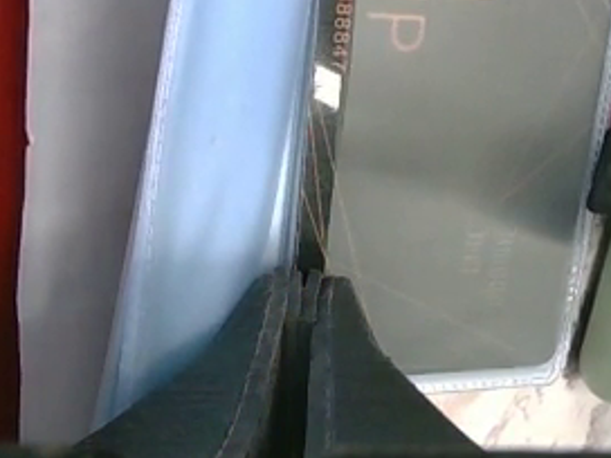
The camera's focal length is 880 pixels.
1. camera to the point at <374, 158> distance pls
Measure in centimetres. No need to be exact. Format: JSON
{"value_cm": 14}
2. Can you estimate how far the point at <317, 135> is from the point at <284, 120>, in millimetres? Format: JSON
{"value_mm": 15}
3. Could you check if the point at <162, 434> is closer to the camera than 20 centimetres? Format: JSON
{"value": true}
